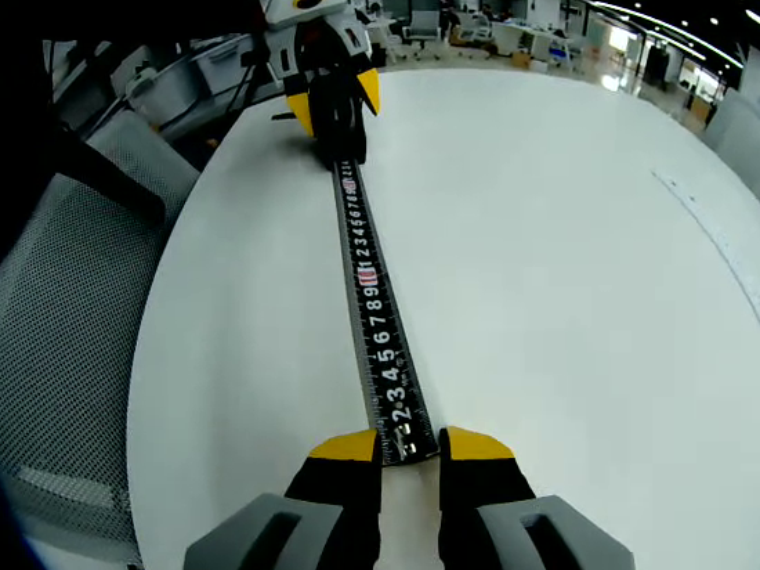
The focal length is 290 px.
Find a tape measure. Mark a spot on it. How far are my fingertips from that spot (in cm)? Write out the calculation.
Where the fingertips would meet: pixel (422, 419), depth ≈ 12.5 cm
Tape measure: pixel (395, 401), depth ≈ 12.6 cm
Forward = object depth − fingertip depth = 12.6 − 12.5 = 0.1 cm
Right of the fingertips ≈ -1.2 cm
Down from the fingertips ≈ -0.9 cm
Distance = √(forward² + right² + down²) = √(0.1² + (-1.2)² + (-0.9)²) = 1.5 cm
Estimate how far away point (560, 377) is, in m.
0.14
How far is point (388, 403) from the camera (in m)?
0.13
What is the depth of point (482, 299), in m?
0.17
